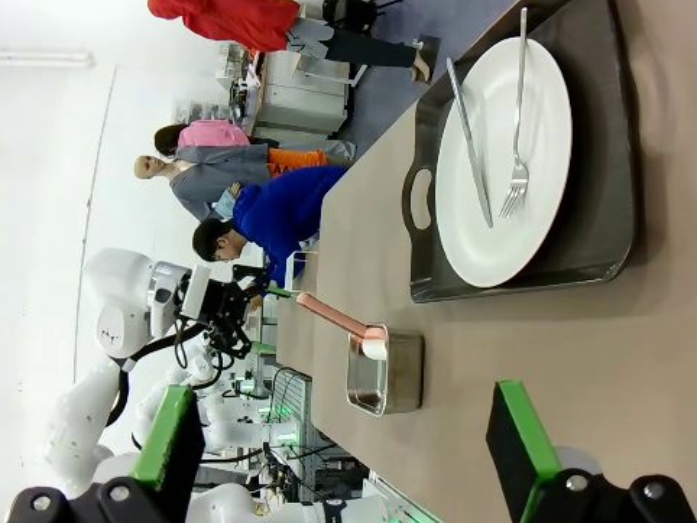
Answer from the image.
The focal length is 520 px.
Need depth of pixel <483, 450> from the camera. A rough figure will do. 0.5 m
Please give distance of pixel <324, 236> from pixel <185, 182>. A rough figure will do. 2.3 m
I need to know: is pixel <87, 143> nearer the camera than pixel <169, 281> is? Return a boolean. False
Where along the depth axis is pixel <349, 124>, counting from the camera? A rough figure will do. 4.6 m
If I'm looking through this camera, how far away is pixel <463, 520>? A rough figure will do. 0.5 m
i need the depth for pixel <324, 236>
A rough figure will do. 1.3 m
